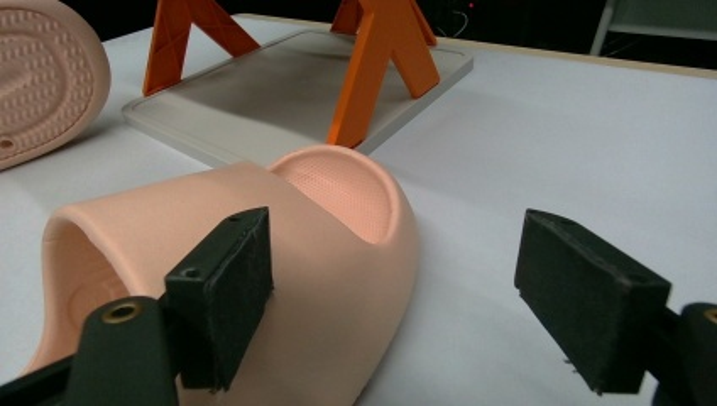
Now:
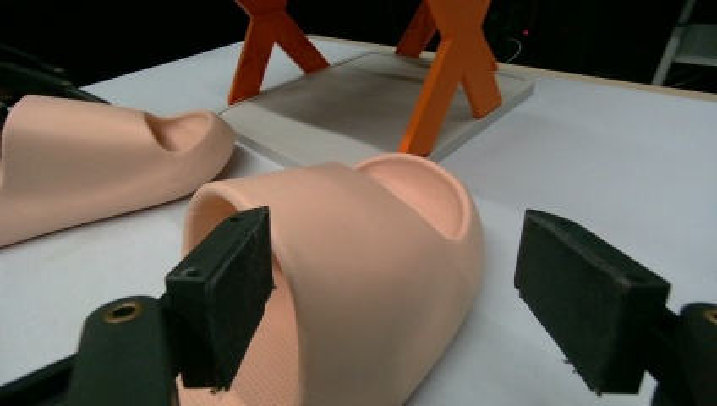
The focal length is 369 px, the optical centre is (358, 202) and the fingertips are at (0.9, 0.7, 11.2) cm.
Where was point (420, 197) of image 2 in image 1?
[348, 192]
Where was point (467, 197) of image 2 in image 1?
[397, 191]
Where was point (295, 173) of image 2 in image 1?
[181, 183]
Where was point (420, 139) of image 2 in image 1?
[350, 125]
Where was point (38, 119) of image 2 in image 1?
out of view
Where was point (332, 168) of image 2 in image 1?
[237, 171]
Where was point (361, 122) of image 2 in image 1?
[290, 109]
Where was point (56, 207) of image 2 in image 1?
out of view
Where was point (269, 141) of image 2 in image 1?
[188, 136]
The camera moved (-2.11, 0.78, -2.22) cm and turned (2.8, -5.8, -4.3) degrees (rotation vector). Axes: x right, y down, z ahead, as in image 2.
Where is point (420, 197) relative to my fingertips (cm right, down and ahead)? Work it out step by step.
Match in image 1: (348, 192)
Lens distortion: small
Without the rotation = (348, 192) rotated by (-2.8, 5.8, 4.3) degrees = (385, 211)
Parallax in x = 385 − 420 = -35 px
Pixels from centre = 385 − 358 = 27 px
Depth = (focal length × move right − pixels from centre × move ahead) ÷ parallax = (369 × (-2.11) − 27 × (-2.22)) ÷ (-35) = (-778.59 − (-59.94)) ÷ (-35) = -718.65 ÷ (-35) = 20.5 cm
Right of the camera = (x − centre x) × depth ÷ focal length = (420 − 358) × 20.5 ÷ 369 = 3.4 cm
Down from the camera = (y − centre y) × depth ÷ focal length = (197 − 202) × 20.5 ÷ 369 = -0.3 cm
From the fingertips = (right, down, depth) − fingertips = (3.4, -0.3, 20.5) − (0.9, 0.7, 11.2) = (2.5, -1.0, 9.3) cm
If I closed now, would that point be between the fingertips? no
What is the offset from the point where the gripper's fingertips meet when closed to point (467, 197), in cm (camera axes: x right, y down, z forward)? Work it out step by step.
Match in image 1: (397, 191)
Lens distortion: small
Without the rotation = (397, 191) rotated by (-2.8, 5.8, 4.3) degrees = (435, 213)
Parallax in x = 435 − 467 = -32 px
Pixels from centre = 435 − 358 = 77 px
Depth = (focal length × move right − pixels from centre × move ahead) ÷ parallax = (369 × (-2.11) − 77 × (-2.22)) ÷ (-32) = (-778.59 − (-170.94)) ÷ (-32) = -607.65 ÷ (-32) = 19.0 cm
Right of the camera = (x − centre x) × depth ÷ focal length = (467 − 358) × 19.0 ÷ 369 = 5.6 cm
Down from the camera = (y − centre y) × depth ÷ focal length = (197 − 202) × 19.0 ÷ 369 = -0.3 cm
From the fingertips = (right, down, depth) − fingertips = (5.6, -0.3, 19.0) − (0.9, 0.7, 11.2) = (4.7, -1.0, 7.8) cm
If I closed now, would that point be between the fingertips? no
